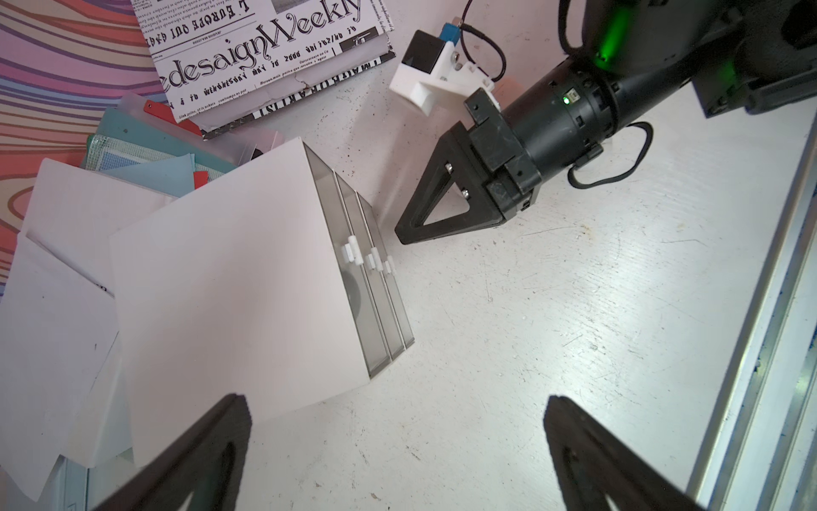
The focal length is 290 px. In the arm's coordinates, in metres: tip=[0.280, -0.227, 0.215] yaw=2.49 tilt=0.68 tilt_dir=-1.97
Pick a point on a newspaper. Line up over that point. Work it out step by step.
Newspaper: pixel (225, 47)
Going straight down, the gripper lands at: (449, 342)
Gap right in the image ≈ -0.225 m
Gap up in the image ≈ 0.293 m
Image right, in the arm's axes = (cos(yaw), sin(yaw)) = (cos(2.49), sin(2.49)) = (-0.795, 0.606)
Image up, in the arm's axes = (-sin(yaw), cos(yaw)) = (-0.606, -0.795)
Move = gap right × image right + gap up × image up = -0.225 × (-0.795, 0.606) + 0.293 × (-0.606, -0.795) = (0.001, -0.369) m
Goal = tip + move = (0.280, -0.227) + (0.001, -0.369) = (0.281, -0.596) m
Distance to move = √(0.001² + (-0.369)²) = 0.369 m
Already lined up (within 0.02 m)? 0.369 ≥ 0.02, so no
